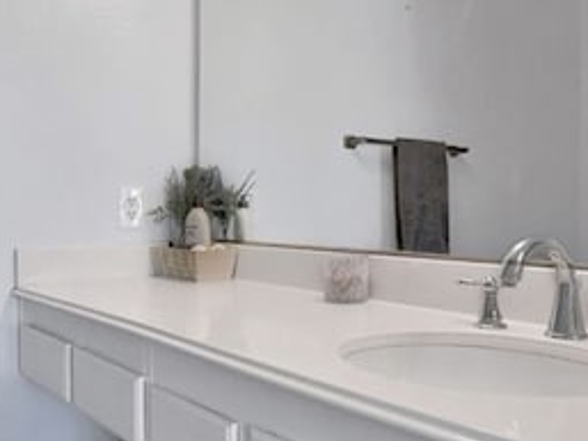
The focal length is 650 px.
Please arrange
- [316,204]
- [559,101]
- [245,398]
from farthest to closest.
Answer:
[316,204]
[559,101]
[245,398]

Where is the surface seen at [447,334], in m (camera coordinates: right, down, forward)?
(0.25, 0.18, 1.05)

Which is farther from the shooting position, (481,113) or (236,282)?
(236,282)

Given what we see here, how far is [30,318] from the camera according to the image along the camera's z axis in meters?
1.62

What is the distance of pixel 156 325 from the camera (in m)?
1.10

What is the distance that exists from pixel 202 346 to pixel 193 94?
1191 millimetres

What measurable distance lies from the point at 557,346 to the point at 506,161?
0.42 meters

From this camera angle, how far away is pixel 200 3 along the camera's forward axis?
77.7 inches

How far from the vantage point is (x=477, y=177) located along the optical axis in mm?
1289

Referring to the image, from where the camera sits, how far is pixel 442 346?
1051mm

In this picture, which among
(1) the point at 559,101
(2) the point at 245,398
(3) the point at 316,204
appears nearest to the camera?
(2) the point at 245,398

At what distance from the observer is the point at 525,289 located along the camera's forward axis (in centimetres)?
111

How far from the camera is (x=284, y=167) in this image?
70.3 inches

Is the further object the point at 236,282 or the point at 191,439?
the point at 236,282

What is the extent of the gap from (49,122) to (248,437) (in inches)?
45.5

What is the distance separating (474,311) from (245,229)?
0.83 metres

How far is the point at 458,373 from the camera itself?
1.04m

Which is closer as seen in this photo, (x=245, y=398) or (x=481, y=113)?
(x=245, y=398)

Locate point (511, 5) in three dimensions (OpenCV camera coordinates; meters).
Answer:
(0.42, -0.41, 1.23)

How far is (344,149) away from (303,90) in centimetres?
23

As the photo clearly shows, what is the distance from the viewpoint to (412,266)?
134 cm

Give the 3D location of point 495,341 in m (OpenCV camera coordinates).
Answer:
(0.31, 0.19, 1.01)

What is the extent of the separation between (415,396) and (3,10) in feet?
4.84
